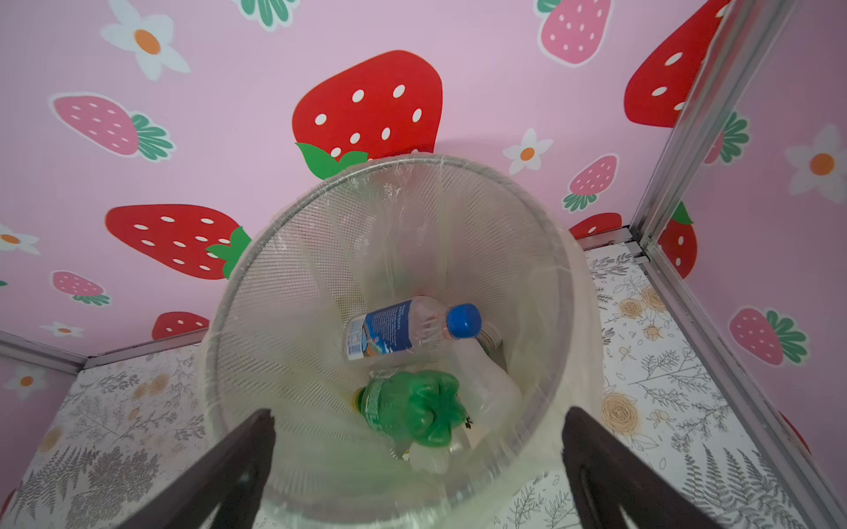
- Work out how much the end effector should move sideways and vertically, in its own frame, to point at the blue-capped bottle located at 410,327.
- left: 0.010 m, down: 0.095 m
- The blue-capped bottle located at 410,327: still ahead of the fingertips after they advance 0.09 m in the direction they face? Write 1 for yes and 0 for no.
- 1
